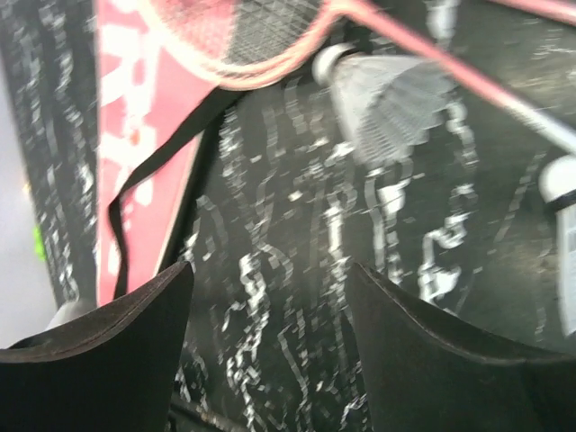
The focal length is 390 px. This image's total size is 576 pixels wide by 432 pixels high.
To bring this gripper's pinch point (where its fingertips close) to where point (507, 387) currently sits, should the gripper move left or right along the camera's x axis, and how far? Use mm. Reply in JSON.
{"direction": "right", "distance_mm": 35}

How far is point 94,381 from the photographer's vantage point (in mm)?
67

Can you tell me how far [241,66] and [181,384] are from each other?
1.280 ft

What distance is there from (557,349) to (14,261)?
32.90 inches

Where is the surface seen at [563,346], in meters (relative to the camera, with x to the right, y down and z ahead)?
(0.150, 0.071, 0.215)

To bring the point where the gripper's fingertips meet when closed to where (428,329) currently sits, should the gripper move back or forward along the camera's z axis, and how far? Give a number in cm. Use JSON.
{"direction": "back", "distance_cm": 6.5}

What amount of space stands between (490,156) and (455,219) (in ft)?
0.135

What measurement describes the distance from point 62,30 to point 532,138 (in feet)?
1.775

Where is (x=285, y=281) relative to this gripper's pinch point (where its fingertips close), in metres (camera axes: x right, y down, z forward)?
(0.005, 0.034, 0.185)

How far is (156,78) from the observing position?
36.4 centimetres

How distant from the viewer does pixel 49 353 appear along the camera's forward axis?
0.062 m

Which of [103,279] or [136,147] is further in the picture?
[103,279]

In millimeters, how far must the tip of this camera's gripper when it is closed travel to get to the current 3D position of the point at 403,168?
139

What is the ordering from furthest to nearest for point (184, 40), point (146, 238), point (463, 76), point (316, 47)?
point (146, 238)
point (184, 40)
point (316, 47)
point (463, 76)

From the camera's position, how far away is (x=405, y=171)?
0.819 feet

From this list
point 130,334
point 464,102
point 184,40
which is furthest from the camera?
point 184,40

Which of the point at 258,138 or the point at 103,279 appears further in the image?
the point at 103,279

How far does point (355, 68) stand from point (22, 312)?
79.7 centimetres

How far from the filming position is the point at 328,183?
28.8 centimetres

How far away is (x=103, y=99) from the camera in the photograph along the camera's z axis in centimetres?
43.3

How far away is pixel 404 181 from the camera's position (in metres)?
0.251

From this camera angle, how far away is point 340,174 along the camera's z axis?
279 millimetres

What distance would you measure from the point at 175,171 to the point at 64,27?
28.2cm

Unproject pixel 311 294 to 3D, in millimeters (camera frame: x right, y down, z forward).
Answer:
(19, 64, 319)

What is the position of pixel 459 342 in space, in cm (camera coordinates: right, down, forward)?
(3.3, 2.4, 7.5)

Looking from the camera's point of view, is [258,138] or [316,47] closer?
[316,47]

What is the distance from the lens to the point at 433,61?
0.201m
